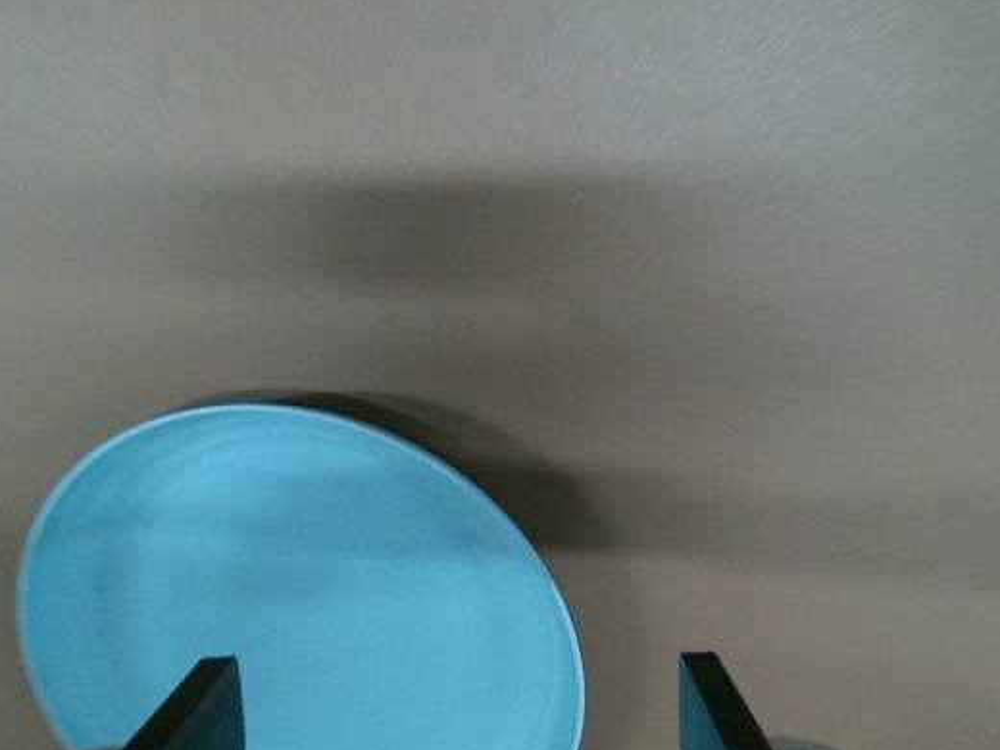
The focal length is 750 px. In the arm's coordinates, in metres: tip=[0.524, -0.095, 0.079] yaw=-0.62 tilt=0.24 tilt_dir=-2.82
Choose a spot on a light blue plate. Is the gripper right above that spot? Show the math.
Light blue plate: pixel (287, 539)
Spot straight below the gripper: (508, 513)
Offset right in the image ≈ -0.080 m
Offset up in the image ≈ -0.020 m
Image right, in the arm's axes = (cos(yaw), sin(yaw)) = (cos(-0.62), sin(-0.62)) = (0.814, -0.581)
Image up, in the arm's axes = (-sin(yaw), cos(yaw)) = (0.581, 0.814)
Move = offset right × image right + offset up × image up = -0.080 × (0.814, -0.581) + (-0.020) × (0.581, 0.814) = (-0.077, 0.030) m
Goal = tip + move = (0.524, -0.095) + (-0.077, 0.030) = (0.447, -0.065) m
Length of the move = √((-0.077)² + 0.030²) = 0.083 m
Lined up (within 0.02 m)? 0.083 ≥ 0.02, so no
